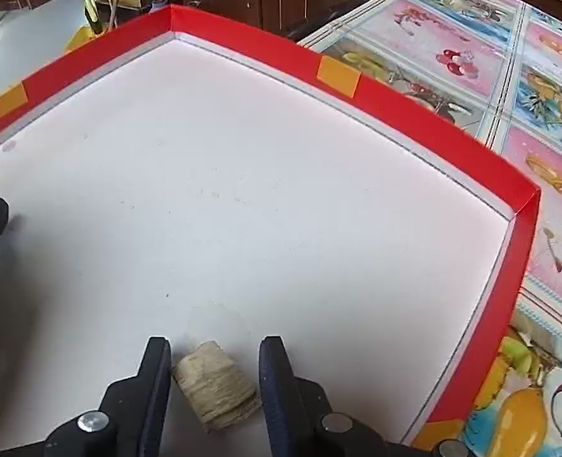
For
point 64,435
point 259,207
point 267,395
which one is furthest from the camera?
point 259,207

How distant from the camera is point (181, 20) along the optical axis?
23.9 cm

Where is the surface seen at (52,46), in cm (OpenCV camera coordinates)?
(-135.7, -117.3, 193.4)

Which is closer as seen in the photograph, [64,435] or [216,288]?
[64,435]

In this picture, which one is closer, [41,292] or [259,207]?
[41,292]

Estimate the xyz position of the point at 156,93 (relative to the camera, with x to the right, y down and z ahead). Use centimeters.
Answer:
(-7.0, -8.0, 21.1)

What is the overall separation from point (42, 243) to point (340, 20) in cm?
28.6

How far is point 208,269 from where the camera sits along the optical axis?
148 millimetres

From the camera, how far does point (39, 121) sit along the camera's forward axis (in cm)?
19.4

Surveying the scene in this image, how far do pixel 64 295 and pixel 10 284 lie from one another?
2.8cm

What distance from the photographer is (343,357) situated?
0.13 m

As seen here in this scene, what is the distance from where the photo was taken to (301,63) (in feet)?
0.69

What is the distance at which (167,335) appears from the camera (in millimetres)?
130

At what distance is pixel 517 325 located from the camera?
0.498ft

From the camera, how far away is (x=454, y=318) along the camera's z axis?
148 millimetres

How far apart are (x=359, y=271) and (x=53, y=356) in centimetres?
12.3

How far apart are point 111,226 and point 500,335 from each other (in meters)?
0.16

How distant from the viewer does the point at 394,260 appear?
0.527ft

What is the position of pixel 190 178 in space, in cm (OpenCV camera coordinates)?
(-4.1, -2.3, 17.4)

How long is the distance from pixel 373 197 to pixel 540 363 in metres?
0.11

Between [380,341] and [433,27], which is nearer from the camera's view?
[380,341]

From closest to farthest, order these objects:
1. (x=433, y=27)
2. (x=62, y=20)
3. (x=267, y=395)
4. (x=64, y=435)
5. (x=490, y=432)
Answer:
1. (x=64, y=435)
2. (x=267, y=395)
3. (x=490, y=432)
4. (x=433, y=27)
5. (x=62, y=20)
